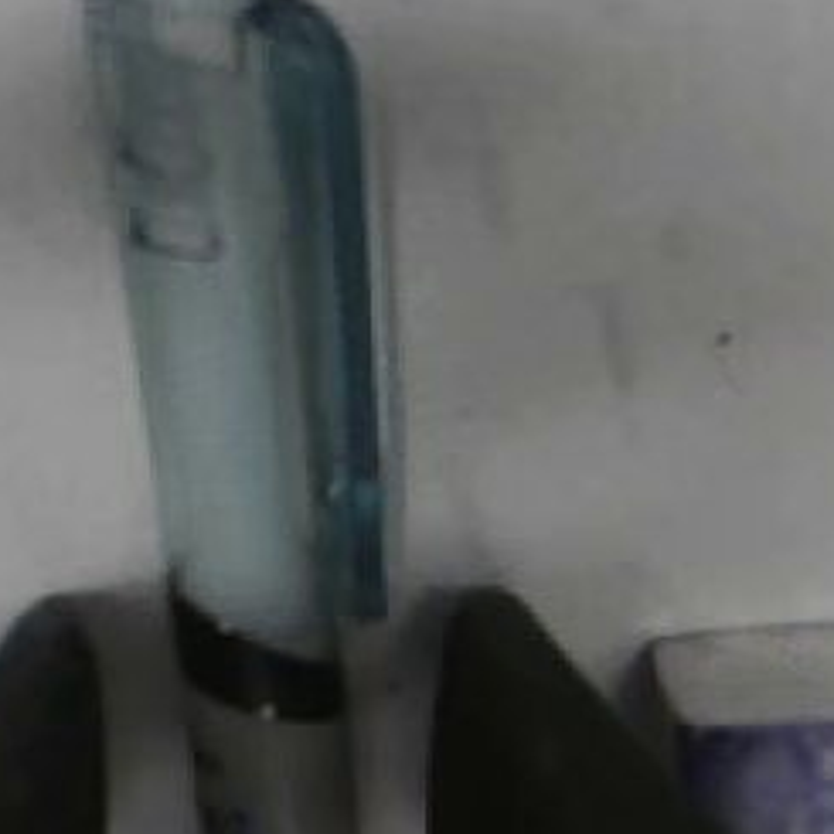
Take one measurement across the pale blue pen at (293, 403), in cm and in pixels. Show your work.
Real size ≈ 1.6 cm
Edges: (149, 424), (388, 390)
Size in the image = sqrt((388 - 149)^2 + (424 - 390)^2) = 241 px
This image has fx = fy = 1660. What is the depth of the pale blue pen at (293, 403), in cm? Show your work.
Distance from the camera = focal length * real size / size in the image = 1660 * 1.6 / 241 = 11.0 cm
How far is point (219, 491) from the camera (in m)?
0.105
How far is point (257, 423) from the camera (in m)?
0.103
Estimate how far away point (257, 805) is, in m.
0.111
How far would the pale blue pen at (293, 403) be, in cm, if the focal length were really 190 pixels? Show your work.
Distance from the camera = focal length * real size / size in the image = 190 * 1.6 / 241 = 1.3 cm
